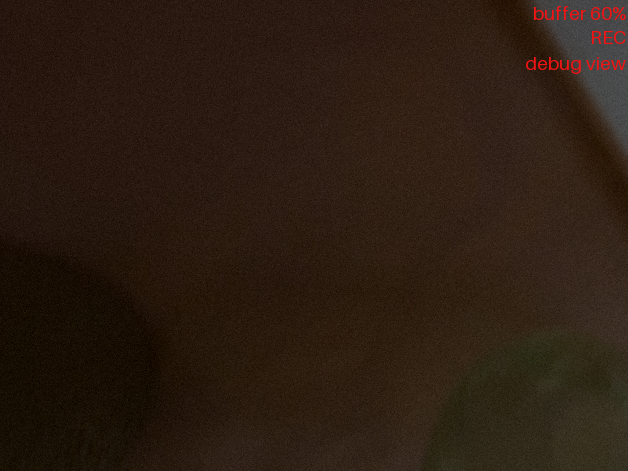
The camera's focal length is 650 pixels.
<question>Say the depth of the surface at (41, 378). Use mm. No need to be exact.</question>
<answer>It's about 106 millimetres away.</answer>
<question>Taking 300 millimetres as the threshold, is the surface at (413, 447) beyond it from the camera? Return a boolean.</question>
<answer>False</answer>
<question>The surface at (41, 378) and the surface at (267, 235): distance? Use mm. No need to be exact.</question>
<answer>That's roughly 80 millimetres.</answer>
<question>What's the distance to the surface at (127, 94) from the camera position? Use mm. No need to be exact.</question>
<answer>The surface at (127, 94) sits about 181 millimetres away.</answer>
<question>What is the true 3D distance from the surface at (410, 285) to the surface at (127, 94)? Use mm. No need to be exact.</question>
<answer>88 millimetres</answer>
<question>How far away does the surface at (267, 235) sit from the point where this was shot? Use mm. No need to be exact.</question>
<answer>Estimated at 177 millimetres.</answer>
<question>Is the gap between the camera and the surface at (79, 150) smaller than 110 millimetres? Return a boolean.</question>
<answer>False</answer>
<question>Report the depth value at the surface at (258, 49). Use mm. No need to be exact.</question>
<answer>Roughly 176 millimetres.</answer>
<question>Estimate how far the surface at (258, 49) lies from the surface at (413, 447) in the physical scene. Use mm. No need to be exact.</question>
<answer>roughly 107 millimetres</answer>
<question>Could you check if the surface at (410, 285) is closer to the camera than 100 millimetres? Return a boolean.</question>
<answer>False</answer>
